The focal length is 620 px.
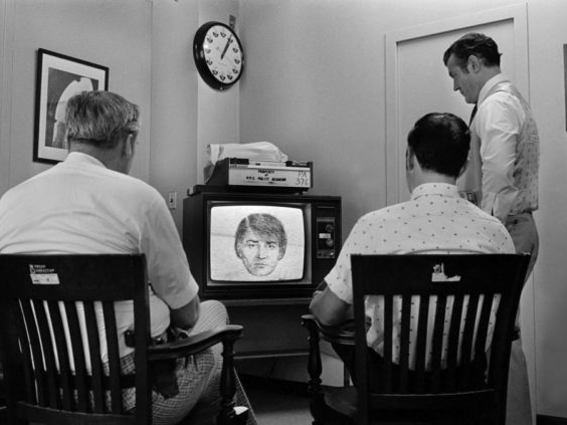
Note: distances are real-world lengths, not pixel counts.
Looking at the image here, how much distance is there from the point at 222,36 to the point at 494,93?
6.40 ft

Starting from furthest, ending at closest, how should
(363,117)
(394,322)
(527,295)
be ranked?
1. (363,117)
2. (527,295)
3. (394,322)

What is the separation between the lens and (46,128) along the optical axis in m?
3.24

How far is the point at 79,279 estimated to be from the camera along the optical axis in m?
1.24

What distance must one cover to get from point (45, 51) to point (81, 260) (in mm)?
2376

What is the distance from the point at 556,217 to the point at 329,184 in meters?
1.27

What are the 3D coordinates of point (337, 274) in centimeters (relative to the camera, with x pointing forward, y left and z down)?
(142, -12, 14)

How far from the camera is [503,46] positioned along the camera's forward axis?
3.03 m

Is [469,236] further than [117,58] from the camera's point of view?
No

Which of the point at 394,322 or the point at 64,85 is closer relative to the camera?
the point at 394,322

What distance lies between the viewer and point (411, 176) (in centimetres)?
156

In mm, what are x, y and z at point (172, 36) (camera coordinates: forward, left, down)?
(3733, 667, -1056)

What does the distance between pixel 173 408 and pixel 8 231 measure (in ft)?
1.81

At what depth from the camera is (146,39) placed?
3825 millimetres

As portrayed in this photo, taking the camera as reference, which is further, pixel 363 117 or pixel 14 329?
pixel 363 117

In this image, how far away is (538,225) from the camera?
2.88 metres

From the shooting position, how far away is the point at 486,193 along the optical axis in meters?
2.25

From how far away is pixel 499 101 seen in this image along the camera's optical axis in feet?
7.58

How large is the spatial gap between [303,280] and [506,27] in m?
1.58

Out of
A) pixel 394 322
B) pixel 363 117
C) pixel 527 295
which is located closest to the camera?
pixel 394 322

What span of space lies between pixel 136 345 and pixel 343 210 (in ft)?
7.90

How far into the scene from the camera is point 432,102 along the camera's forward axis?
10.6ft

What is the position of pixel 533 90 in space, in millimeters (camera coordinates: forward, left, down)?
(2920, -1172, -571)
